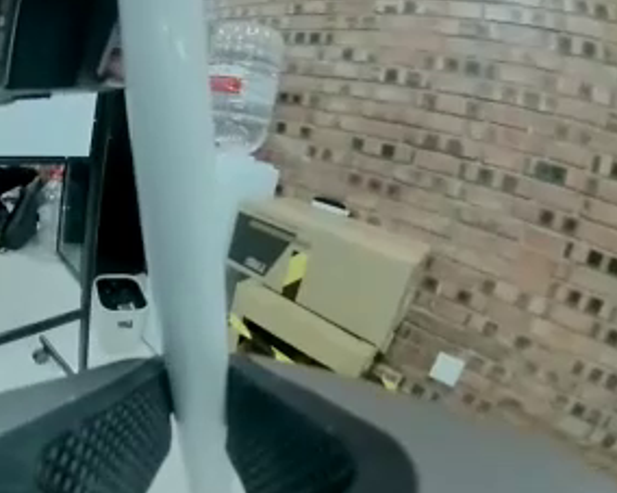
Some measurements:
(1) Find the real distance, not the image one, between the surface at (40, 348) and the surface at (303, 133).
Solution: roughly 1250 millimeters
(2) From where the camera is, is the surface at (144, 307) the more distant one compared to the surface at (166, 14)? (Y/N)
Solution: Y
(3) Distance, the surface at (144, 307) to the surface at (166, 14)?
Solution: roughly 1281 millimeters
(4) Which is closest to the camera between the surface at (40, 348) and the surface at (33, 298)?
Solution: the surface at (40, 348)
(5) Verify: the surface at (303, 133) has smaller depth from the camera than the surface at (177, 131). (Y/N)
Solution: N
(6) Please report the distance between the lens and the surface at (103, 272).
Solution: roughly 1453 millimeters
